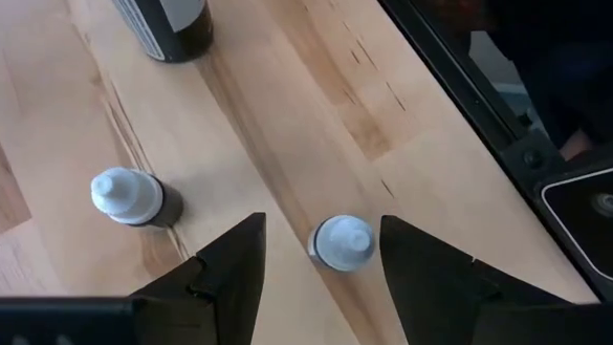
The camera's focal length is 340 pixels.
Question: What depth does the camera see pixel 316,326 at (centimeters)? Roughly is fine. Say it as you would aloud.
Answer: thirteen centimetres

Question: Is pixel 585,251 set back farther from the camera than pixel 462,341?
Answer: yes

Question: From where this photo was taken, how far away is pixel 435,197 (centimeters)? Roughly is fine. Say it as you would aloud.
Answer: fifteen centimetres

Question: how far away is pixel 8,99 from the camera in this shot
Report lengths in centimeters. Roughly is fine. Say it as you would aloud.
Answer: fourteen centimetres

Question: Straight-line distance, pixel 462,341 to pixel 291,180 (centimeters)? Roughly is fine. Say it as you would aloud.
Answer: nine centimetres

